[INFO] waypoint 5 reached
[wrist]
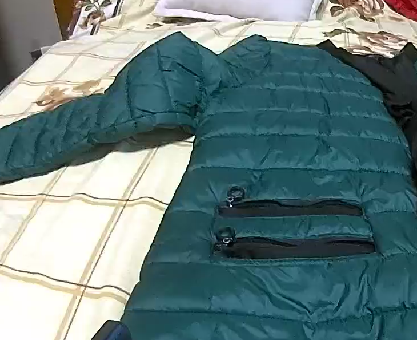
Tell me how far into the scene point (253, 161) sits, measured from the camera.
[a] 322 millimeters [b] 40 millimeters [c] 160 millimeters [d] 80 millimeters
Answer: [a]
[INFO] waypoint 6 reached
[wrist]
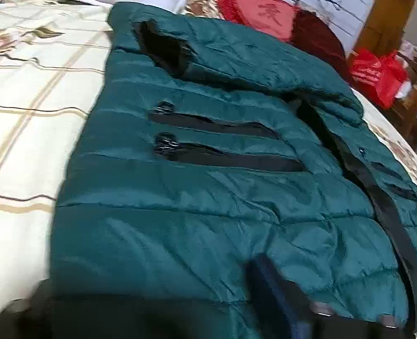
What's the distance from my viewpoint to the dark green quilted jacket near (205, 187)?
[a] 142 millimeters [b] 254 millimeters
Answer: [a]
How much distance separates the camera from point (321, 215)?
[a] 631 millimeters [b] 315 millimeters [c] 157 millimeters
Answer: [c]
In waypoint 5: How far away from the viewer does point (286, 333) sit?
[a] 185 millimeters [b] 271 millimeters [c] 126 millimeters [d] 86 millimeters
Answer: [a]
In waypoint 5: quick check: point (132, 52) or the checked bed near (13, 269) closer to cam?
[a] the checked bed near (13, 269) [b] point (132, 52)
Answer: [a]
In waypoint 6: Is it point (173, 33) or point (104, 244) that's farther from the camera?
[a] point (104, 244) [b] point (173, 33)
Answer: [b]
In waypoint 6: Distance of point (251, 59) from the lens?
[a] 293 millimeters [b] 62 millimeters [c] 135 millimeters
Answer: [a]
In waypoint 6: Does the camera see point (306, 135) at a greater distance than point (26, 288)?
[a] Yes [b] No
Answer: [a]
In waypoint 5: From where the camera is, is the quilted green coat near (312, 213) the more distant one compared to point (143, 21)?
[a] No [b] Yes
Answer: [a]
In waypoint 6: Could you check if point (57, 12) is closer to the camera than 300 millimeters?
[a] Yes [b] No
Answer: [b]
